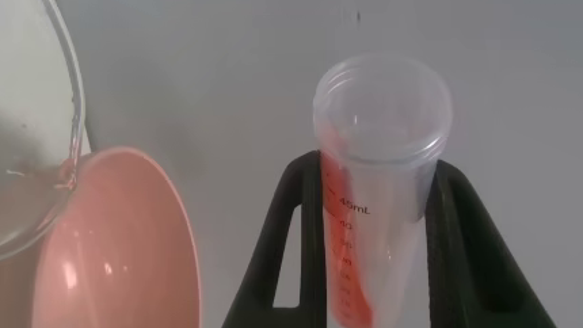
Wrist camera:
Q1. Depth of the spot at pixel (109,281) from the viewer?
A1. 26.4 cm

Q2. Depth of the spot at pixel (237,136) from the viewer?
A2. 31.3 cm

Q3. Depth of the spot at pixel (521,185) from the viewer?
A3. 30.1 cm

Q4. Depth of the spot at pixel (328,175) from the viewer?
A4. 11.8 cm

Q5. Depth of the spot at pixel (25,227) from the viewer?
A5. 16.0 cm

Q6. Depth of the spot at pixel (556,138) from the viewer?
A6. 29.3 cm

